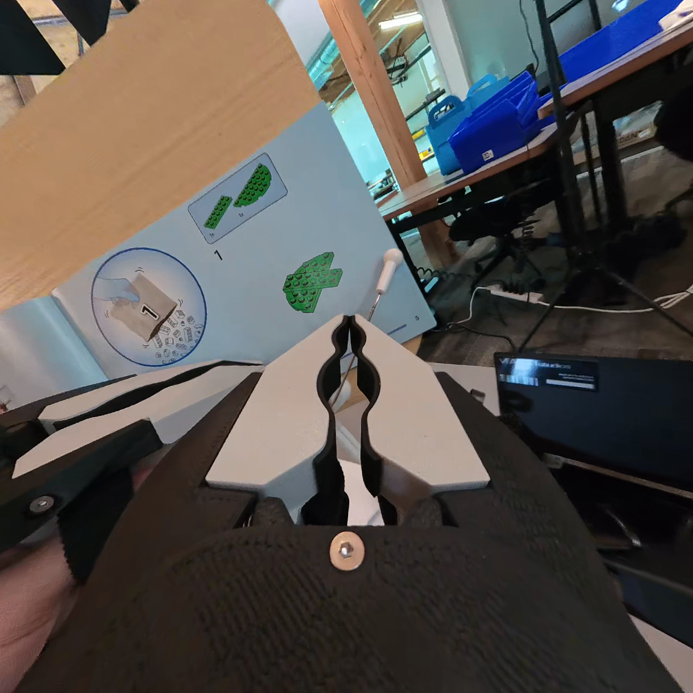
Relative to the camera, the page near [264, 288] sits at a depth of 169 millimeters.
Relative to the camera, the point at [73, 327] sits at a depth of 186 millimeters.
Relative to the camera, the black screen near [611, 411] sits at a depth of 225 millimeters.
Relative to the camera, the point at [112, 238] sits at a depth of 172 millimeters.
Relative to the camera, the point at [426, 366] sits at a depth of 98 millimeters.
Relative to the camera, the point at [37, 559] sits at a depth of 112 millimeters.
